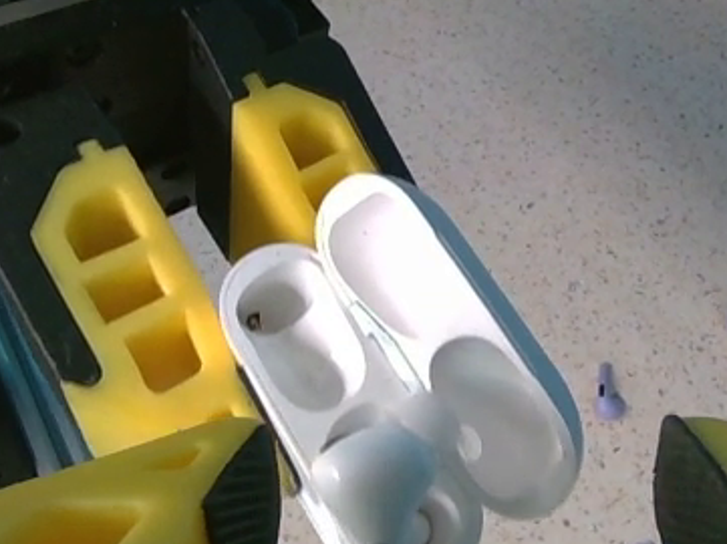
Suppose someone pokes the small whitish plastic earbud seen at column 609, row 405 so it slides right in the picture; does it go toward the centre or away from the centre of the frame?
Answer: away from the centre
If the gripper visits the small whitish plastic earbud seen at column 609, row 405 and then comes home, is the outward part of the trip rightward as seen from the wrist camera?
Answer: yes
